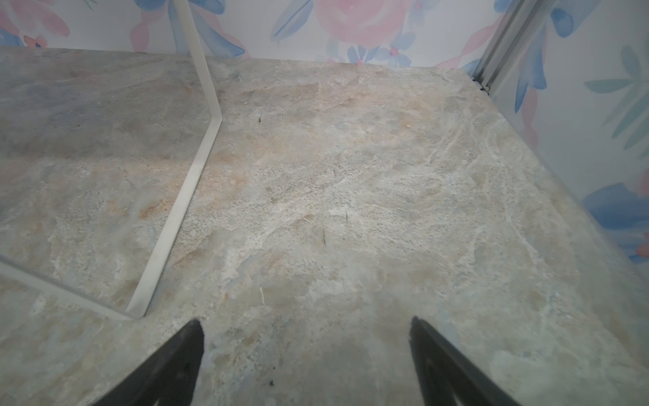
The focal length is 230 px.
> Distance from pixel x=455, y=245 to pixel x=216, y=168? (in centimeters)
22.0 cm.
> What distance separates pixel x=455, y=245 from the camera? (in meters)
0.181 m.
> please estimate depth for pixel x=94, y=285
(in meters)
0.155 m.
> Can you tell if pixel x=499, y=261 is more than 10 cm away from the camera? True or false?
True.
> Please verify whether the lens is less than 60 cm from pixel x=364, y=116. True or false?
True.
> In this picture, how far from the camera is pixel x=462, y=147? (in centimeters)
25.4 cm.
